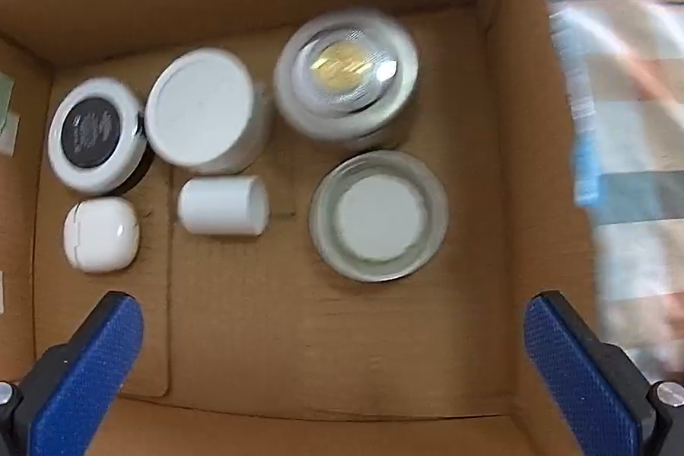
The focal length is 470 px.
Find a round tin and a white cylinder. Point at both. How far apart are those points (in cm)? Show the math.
Round tin: pixel (378, 225), depth ≈ 22.9 cm
White cylinder: pixel (222, 206), depth ≈ 24.7 cm
Offset in the image plane ≈ 8.3 cm
Depth offset = 24.7 - 22.9 = 1.8 cm
Distance = sqrt(offset in the image plane^2 + depth offset^2) = sqrt(8.3^2 + 1.8^2) = 8.5 cm
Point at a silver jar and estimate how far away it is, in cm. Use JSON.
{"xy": [348, 75], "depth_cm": 21.6}
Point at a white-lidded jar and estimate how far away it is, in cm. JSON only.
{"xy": [207, 117], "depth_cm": 24.8}
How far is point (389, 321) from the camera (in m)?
0.241
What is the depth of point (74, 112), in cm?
27.2
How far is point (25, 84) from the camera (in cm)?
28.8
